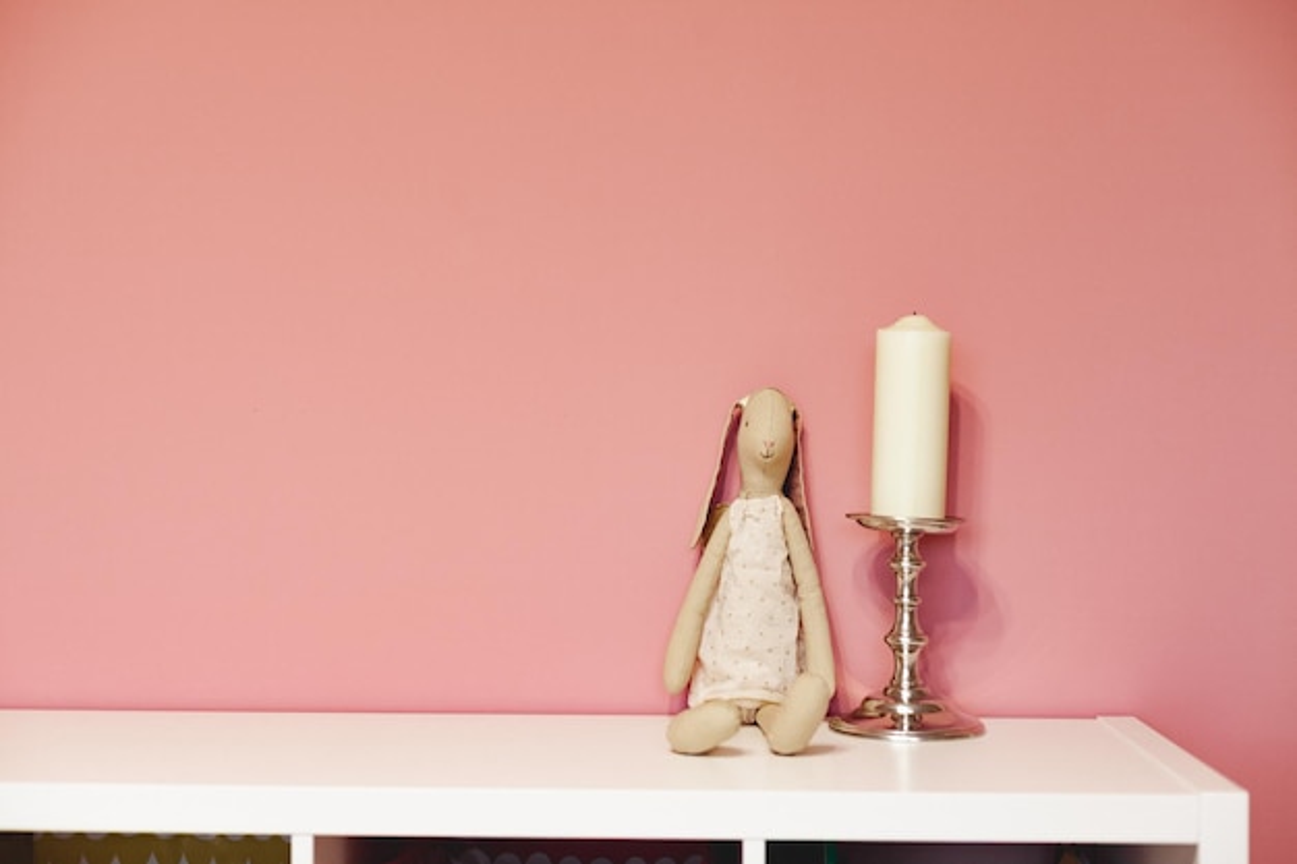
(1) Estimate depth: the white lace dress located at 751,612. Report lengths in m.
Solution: 1.963 m
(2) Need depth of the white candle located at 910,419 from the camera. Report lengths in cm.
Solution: 194.6 cm
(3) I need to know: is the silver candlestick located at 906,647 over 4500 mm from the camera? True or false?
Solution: false
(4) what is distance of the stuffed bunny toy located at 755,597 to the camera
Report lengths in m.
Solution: 1.965 m
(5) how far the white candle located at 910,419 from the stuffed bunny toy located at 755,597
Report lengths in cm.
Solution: 19.7 cm
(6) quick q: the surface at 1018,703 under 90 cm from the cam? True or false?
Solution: false
